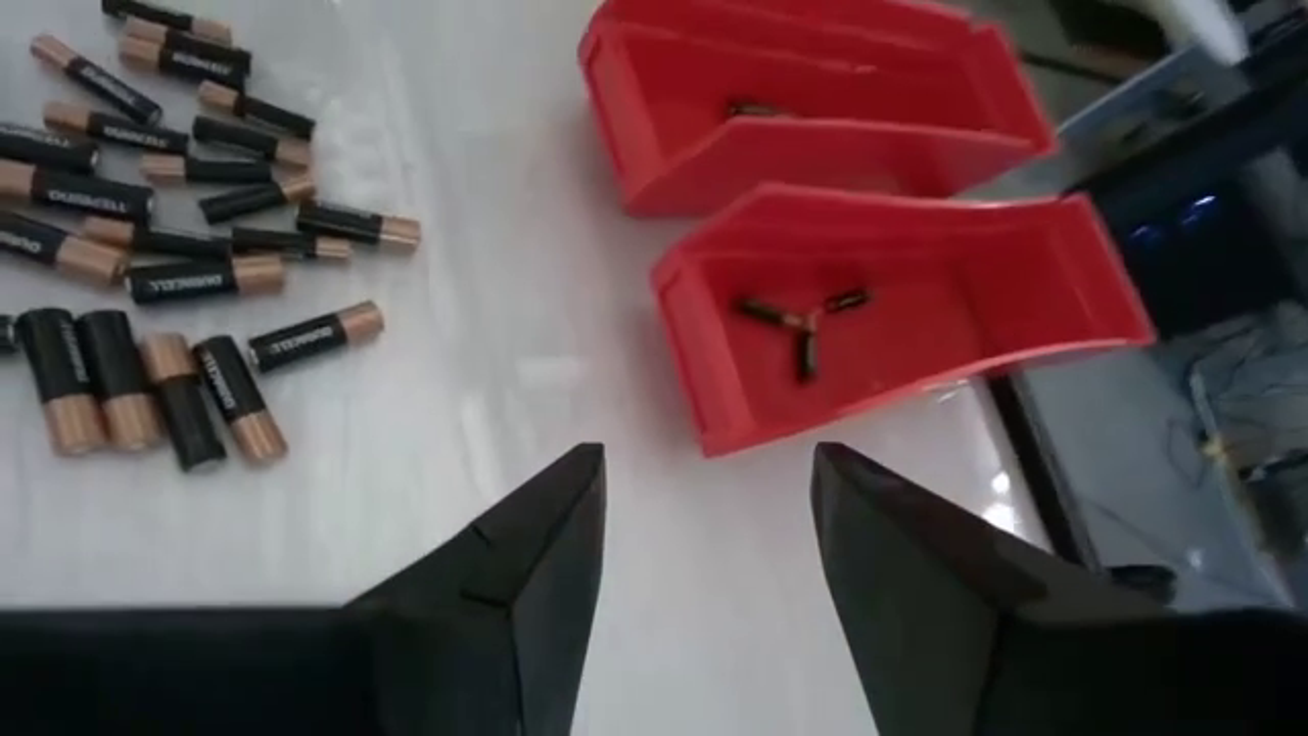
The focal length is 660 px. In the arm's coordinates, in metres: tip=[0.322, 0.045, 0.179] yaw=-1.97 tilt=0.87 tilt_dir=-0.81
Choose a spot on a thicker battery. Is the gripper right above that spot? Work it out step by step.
Thicker battery: at (48, 330)
Spot straight below the gripper: (477, 580)
Gap right in the picture ~ -0.152 m
Gap up in the picture ~ 0.068 m
Picture right, in the arm's axes = (cos(yaw), sin(yaw)) = (cos(-1.97), sin(-1.97)) = (-0.389, -0.921)
Picture up, in the arm's axes = (-sin(yaw), cos(yaw)) = (0.921, -0.389)
Move = gap right * picture right + gap up * picture up = -0.152 * (-0.389, -0.921) + 0.068 * (0.921, -0.389) = (0.122, 0.114) m
Goal = tip + move = (0.322, 0.045) + (0.122, 0.114) = (0.444, 0.159) m
Length of the move = sqrt(0.122**2 + 0.114**2) = 0.167 m
Lined up (within 0.02 m)? 0.167 >= 0.02, so no
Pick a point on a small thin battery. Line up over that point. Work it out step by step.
Small thin battery: at (74, 119)
Spot straight below the gripper: (477, 580)
Gap right in the picture ~ -0.170 m
Gap up in the picture ~ 0.154 m
Picture right, in the arm's axes = (cos(yaw), sin(yaw)) = (cos(-1.97), sin(-1.97)) = (-0.389, -0.921)
Picture up, in the arm's axes = (-sin(yaw), cos(yaw)) = (0.921, -0.389)
Move = gap right * picture right + gap up * picture up = -0.170 * (-0.389, -0.921) + 0.154 * (0.921, -0.389) = (0.208, 0.097) m
Goal = tip + move = (0.322, 0.045) + (0.208, 0.097) = (0.530, 0.142) m
Length of the move = sqrt(0.208**2 + 0.097**2) = 0.230 m
Lined up to begin with (within 0.02 m)? 0.230 >= 0.02, so no
